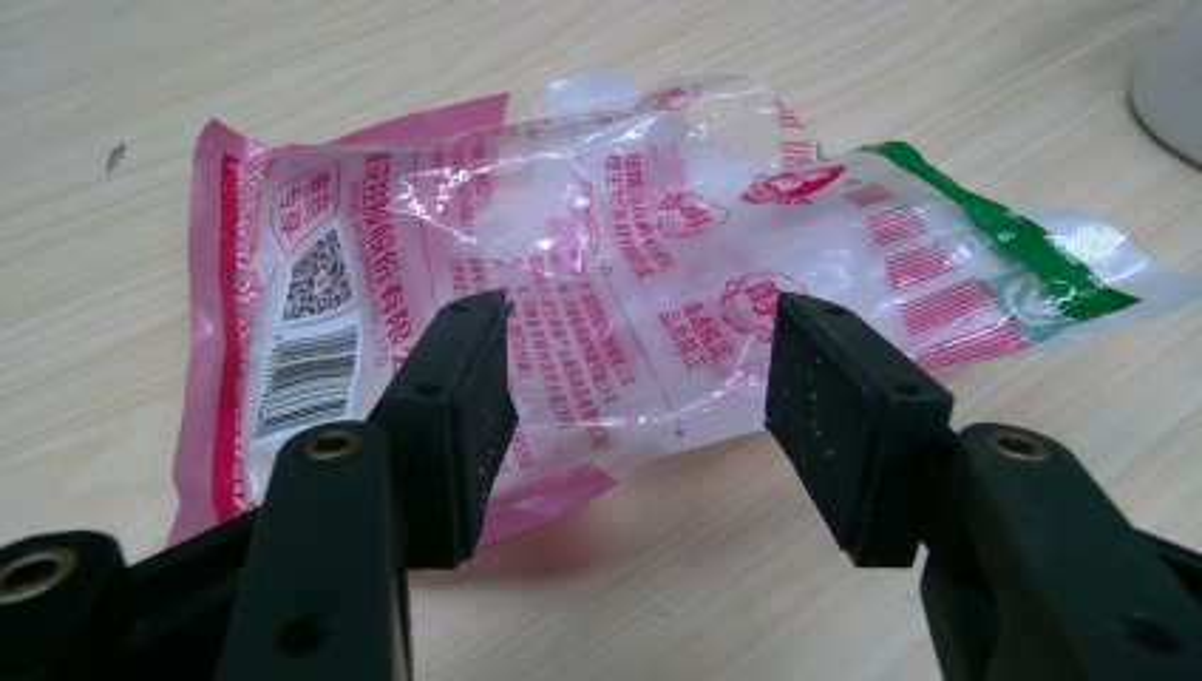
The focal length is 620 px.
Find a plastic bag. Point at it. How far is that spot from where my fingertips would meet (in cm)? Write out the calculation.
Where the fingertips would meet: at (655, 351), depth ~ 11.2 cm
Plastic bag: at (625, 268), depth ~ 15.5 cm
Forward = object depth - fingertip depth = 15.5 - 11.2 = 4.3 cm
Right of the fingertips ~ -0.4 cm
Down from the fingertips ~ -2.0 cm
Total distance = sqrt(forward**2 + right**2 + down**2) = sqrt(4.3**2 + (-0.4)**2 + (-2.0)**2) = 4.8 cm
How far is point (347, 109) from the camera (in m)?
0.241
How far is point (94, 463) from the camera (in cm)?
16.5
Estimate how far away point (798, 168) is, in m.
0.177
